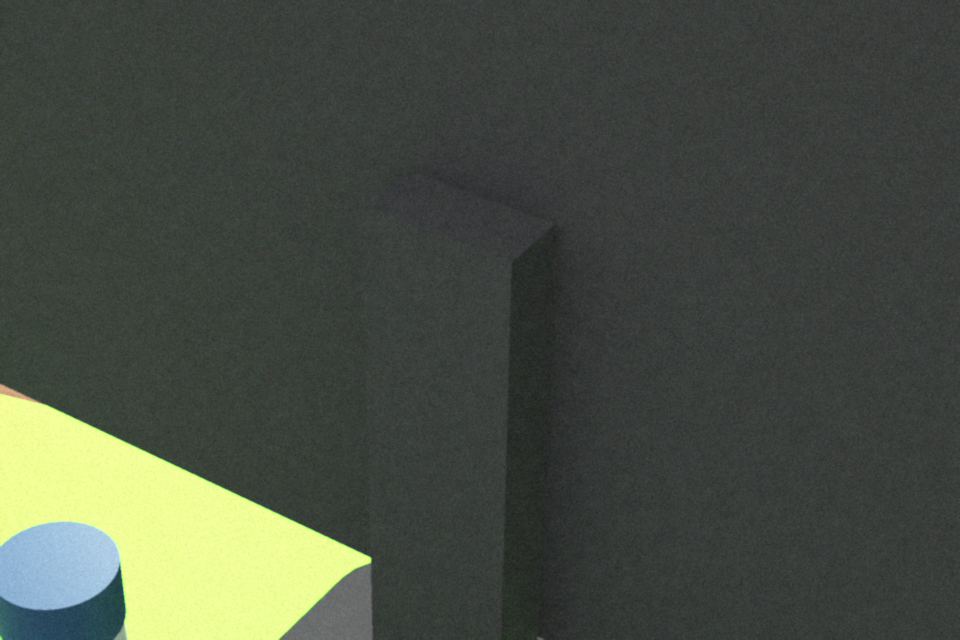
How far from point 182,487 is point 361,624?
Options: 3.5 inches | 5.2 inches
-> 5.2 inches
farther from camera: point 186,469 or point 37,451?
Options: point 37,451 | point 186,469
-> point 37,451
Point 361,624 is how far from the camera?
Options: 10.0 inches | 18.5 inches | 34.3 inches | 63.4 inches
-> 34.3 inches
Is it the case that point 524,627 lies farther from the camera than point 182,487?
Options: Yes | No
-> No
I'd like the distance from the camera to point 593,559.
Options: 27.6 inches | 48.2 inches
-> 27.6 inches
